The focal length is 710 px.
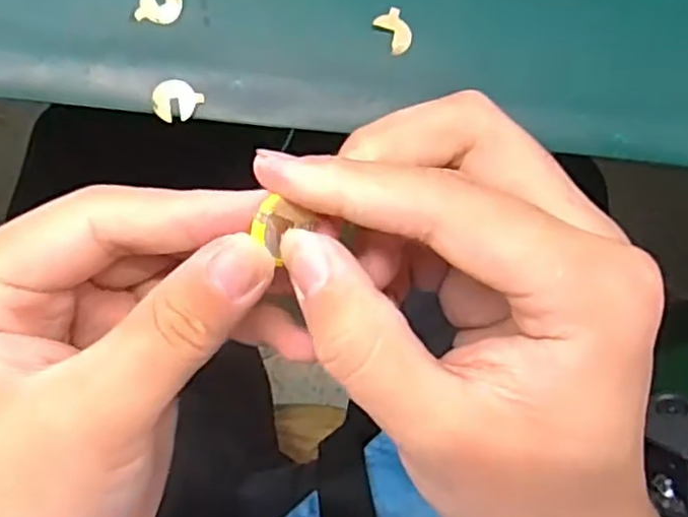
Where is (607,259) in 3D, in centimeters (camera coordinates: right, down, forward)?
(6.2, 0.0, 16.6)

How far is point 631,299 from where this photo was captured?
16.5cm

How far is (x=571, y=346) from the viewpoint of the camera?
169mm

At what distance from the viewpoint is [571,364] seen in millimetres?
169

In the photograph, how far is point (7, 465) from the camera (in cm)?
17.1

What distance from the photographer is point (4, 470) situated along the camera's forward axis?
0.171 meters

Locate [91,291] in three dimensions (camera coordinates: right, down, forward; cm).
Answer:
(-7.2, 0.9, 20.2)

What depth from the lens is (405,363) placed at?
0.170 m

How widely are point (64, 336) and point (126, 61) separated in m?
0.144

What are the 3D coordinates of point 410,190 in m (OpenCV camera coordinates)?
(0.016, -0.016, 0.169)

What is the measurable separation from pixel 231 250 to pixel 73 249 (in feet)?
0.128

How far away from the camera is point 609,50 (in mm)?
309

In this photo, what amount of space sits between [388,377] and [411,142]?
0.063 meters

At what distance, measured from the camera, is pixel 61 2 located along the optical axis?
0.302 metres

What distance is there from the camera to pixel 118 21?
0.300 meters
